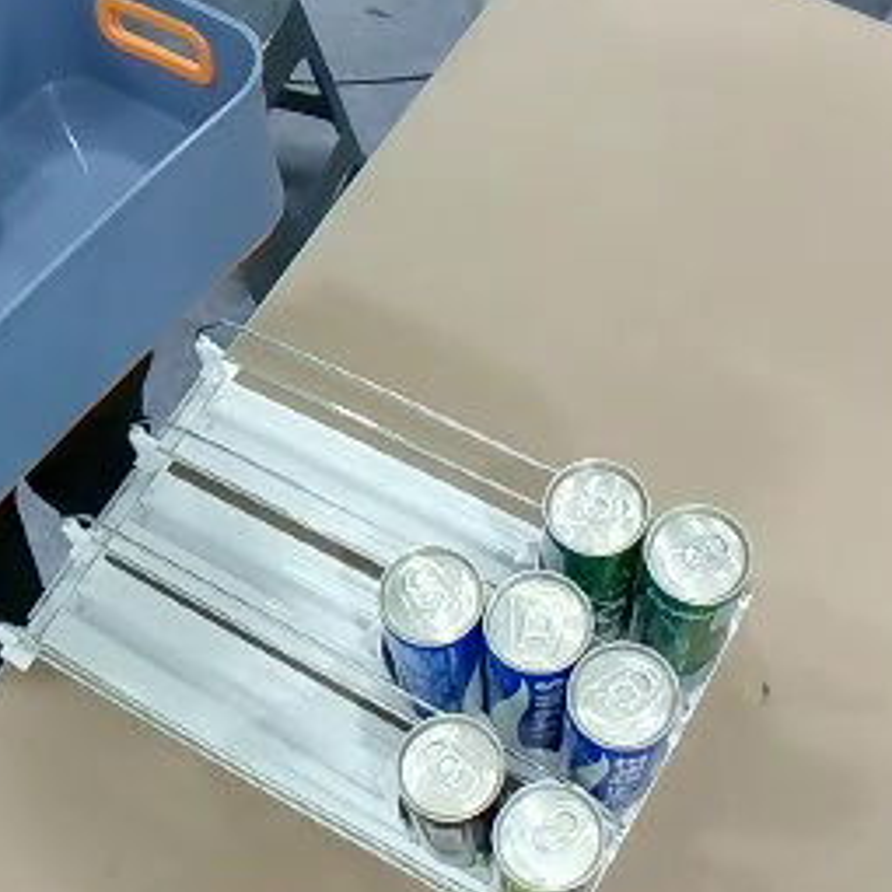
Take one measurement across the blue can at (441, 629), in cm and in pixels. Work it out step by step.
True span ≈ 4.6 cm
Edges: (383, 629), (480, 629)
Span in the image = 480 − 383 = 97 px
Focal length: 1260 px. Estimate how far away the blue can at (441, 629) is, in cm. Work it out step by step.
Distance from the camera = focal length × true span ÷ span in the image = 1260 × 4.6 ÷ 97 = 59.8 cm
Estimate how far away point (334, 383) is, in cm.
80.7
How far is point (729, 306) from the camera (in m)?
0.78
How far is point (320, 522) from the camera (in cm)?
76.5
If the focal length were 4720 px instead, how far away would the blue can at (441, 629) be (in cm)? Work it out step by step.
Distance from the camera = focal length × true span ÷ span in the image = 4720 × 4.6 ÷ 97 = 223.8 cm
